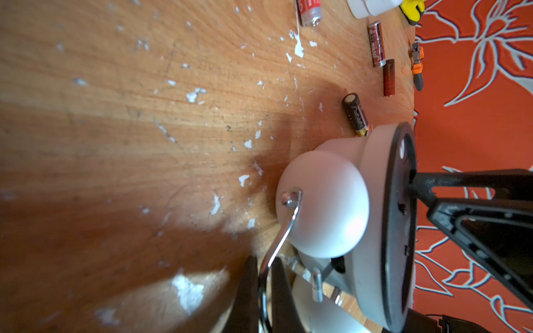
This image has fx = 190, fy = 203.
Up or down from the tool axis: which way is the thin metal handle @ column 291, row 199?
It's up in the gripper's frame.
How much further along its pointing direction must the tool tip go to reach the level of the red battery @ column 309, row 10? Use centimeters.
8.3 cm in the pointing direction.
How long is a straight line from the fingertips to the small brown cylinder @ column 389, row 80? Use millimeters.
The small brown cylinder @ column 389, row 80 is 301 mm away.
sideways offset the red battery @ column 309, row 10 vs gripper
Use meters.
About 0.025 m to the right, I think.
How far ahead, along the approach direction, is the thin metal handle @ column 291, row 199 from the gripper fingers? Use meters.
Estimated 0.010 m.
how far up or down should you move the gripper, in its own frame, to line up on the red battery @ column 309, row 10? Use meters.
It's 0.114 m up.
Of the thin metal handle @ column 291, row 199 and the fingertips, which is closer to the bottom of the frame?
The fingertips are closer to the bottom edge than the thin metal handle @ column 291, row 199.
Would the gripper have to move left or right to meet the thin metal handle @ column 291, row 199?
Pretty sure it's right.
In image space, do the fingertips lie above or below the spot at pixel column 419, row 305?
In the frame, the fingertips are above the spot at pixel column 419, row 305.
